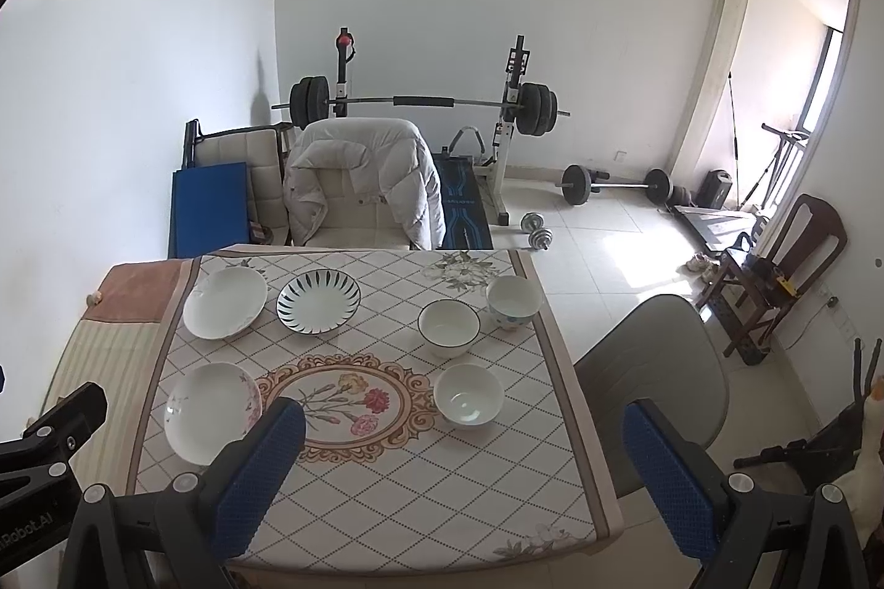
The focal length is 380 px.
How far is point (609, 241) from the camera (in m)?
2.290
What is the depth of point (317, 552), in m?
0.424
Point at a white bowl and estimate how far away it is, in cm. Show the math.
Position in the image: (467, 394)
Edge pixels: (433, 395), (503, 395)
Apparent size = 503 − 433 = 70 px
True size ≈ 11.6 cm
Distance = focal length × true size / apparent size = 380 × 11.6 / 70 = 63.0 cm
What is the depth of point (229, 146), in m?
1.167
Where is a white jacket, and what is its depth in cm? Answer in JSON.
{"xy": [385, 155], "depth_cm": 123.9}
